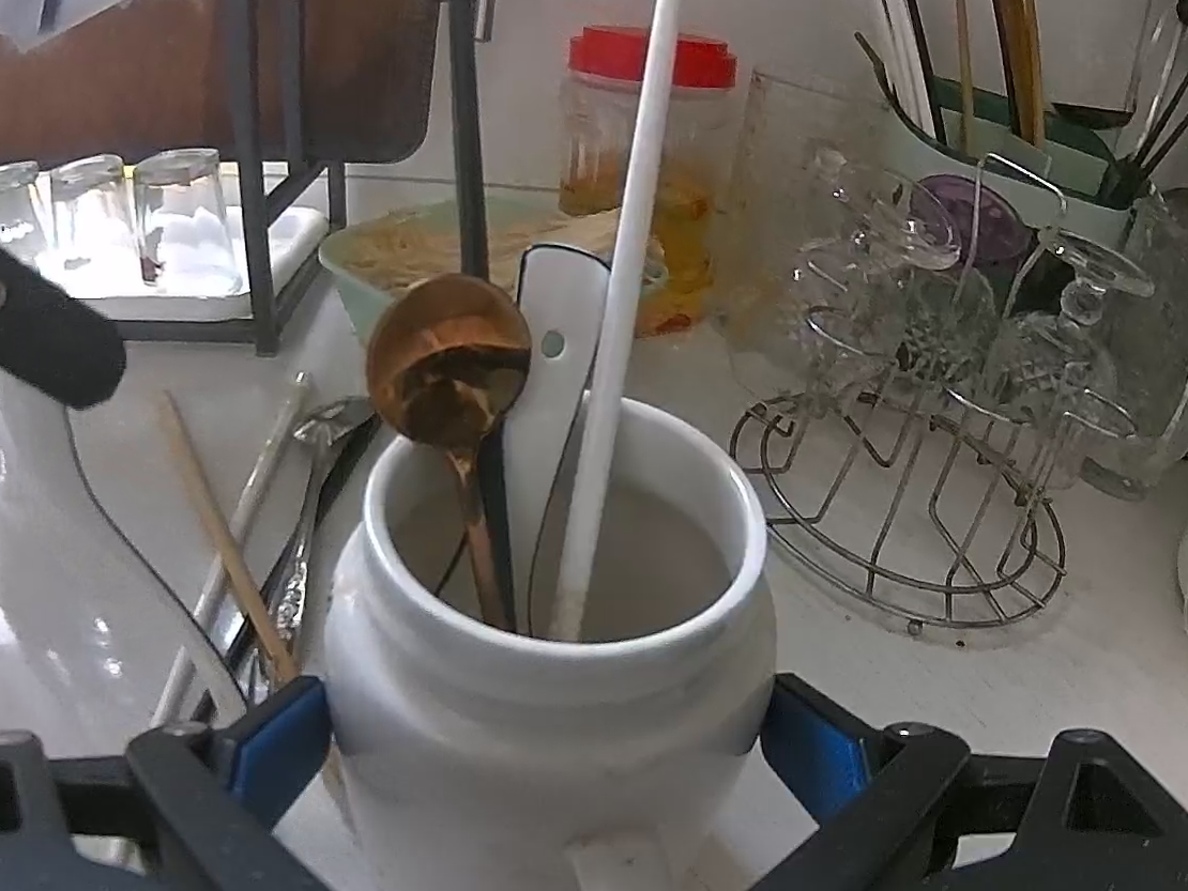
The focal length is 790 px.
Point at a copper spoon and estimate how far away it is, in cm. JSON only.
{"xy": [448, 352], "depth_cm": 11.9}
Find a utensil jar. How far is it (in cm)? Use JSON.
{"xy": [507, 767], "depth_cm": 10.0}
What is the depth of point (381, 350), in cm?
11.8
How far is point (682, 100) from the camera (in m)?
0.365
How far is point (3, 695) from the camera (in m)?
0.220
